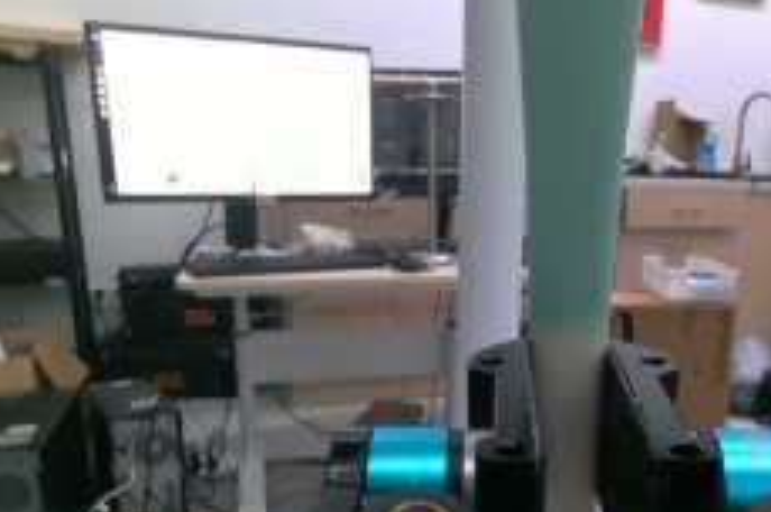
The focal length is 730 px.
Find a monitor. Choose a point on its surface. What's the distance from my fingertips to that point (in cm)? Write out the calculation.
Where the fingertips would meet: pixel (557, 418), depth ~ 11.4 cm
Monitor: pixel (230, 112), depth ~ 164.9 cm
Ahead = object depth - fingertip depth = 164.9 - 11.4 = 153.5 cm
Right of the fingertips ~ -60.9 cm
Down from the fingertips ~ -59.0 cm
Distance = sqrt(ahead**2 + right**2 + down**2) = sqrt(153.5**2 + (-60.9)**2 + (-59.0)**2) = 175.4 cm
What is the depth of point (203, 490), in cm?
203.8
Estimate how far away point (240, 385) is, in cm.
196.8
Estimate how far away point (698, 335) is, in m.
1.984
